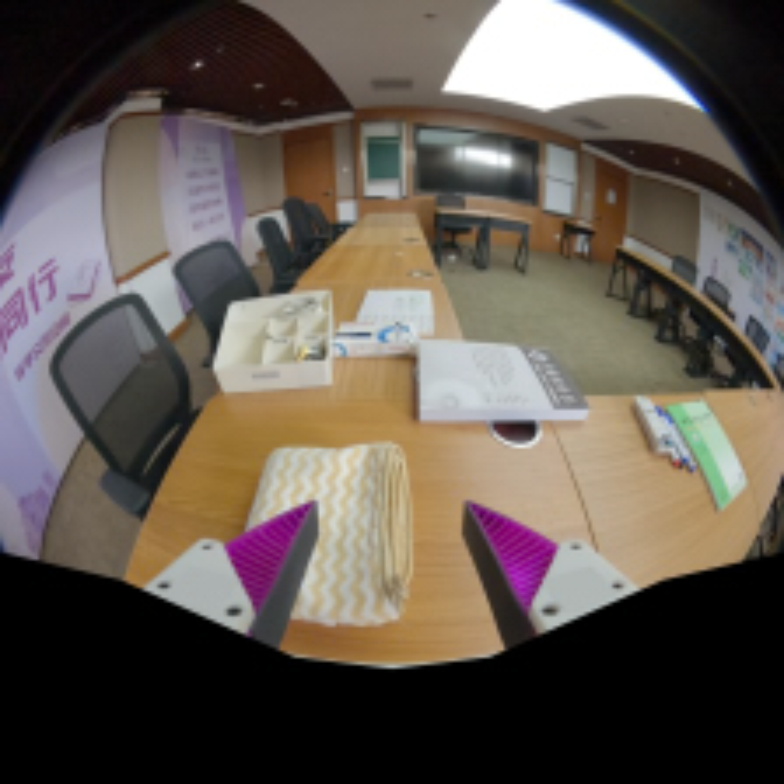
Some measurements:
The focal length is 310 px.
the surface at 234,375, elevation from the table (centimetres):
3.6
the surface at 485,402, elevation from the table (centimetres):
2.6
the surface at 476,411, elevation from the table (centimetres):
1.9
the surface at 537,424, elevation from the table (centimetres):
0.0
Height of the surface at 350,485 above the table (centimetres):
6.6
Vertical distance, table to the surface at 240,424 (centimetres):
0.0
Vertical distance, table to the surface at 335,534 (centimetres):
6.4
